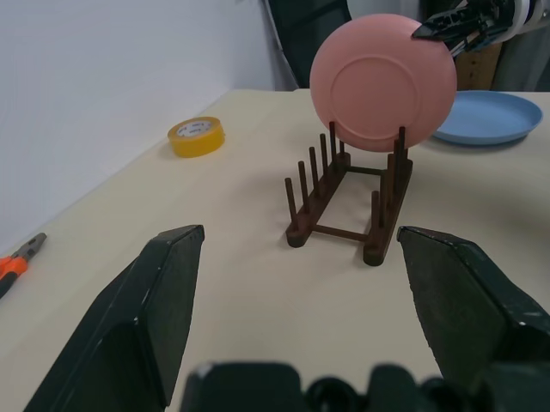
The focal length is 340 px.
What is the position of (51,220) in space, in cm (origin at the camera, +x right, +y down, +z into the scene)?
(-35.5, 1.9, 53.4)

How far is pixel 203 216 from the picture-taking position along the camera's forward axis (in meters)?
0.480

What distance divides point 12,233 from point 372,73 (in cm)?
54.0

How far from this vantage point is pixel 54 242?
0.487m

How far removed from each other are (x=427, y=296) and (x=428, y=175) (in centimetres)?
43.0

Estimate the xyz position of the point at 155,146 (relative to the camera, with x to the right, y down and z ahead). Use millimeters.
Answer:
(-243, -126, 691)

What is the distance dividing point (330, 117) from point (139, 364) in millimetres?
406

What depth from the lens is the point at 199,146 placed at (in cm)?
62.2

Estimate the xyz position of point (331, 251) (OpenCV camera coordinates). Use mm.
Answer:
(64, 51, 392)

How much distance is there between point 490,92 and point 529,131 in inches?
5.71

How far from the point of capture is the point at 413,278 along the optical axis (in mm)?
95

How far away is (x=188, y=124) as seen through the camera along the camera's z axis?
666mm

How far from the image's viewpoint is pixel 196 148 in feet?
2.043

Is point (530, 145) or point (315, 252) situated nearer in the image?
point (315, 252)

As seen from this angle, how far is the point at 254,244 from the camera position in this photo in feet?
1.379

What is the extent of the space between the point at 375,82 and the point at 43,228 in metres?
0.519

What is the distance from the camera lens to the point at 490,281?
6.7cm

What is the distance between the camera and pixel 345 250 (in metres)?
0.390

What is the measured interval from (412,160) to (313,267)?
0.227m

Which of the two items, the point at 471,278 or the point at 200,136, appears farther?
the point at 200,136

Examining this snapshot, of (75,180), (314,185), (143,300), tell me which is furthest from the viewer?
(75,180)

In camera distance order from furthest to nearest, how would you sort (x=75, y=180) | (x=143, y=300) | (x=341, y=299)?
(x=75, y=180) → (x=341, y=299) → (x=143, y=300)
